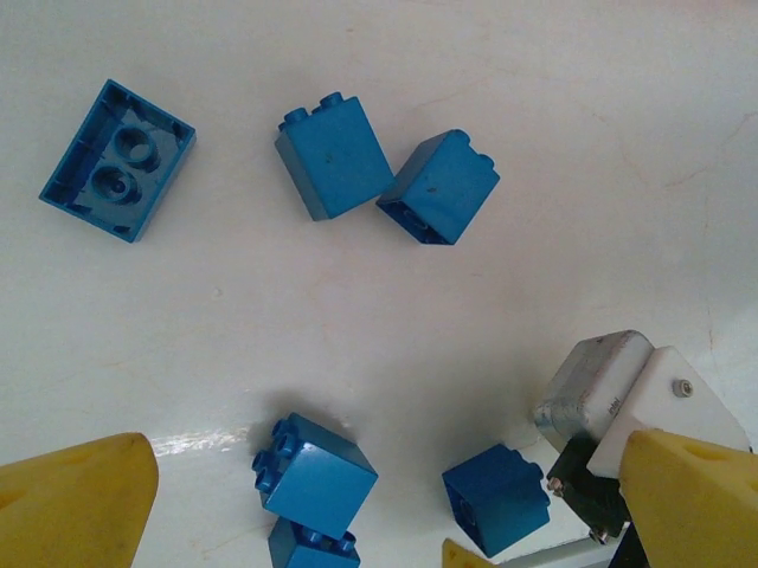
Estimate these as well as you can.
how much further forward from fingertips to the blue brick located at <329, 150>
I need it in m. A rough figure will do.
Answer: 0.11 metres
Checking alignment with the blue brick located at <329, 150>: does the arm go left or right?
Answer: Left
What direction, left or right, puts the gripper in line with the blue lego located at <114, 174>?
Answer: Left
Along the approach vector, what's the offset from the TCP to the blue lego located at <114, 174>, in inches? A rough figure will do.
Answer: 4 inches
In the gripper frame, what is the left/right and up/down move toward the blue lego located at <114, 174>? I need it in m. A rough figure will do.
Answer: Left: 0.10 metres; up: 0.04 metres
